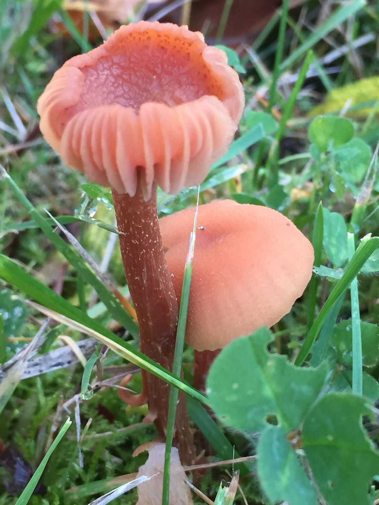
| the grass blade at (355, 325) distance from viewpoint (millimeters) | 116 |
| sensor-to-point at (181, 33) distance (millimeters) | 100 |
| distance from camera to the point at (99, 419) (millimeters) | 140 |
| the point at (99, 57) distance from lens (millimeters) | 102 |
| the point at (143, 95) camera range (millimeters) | 102 |
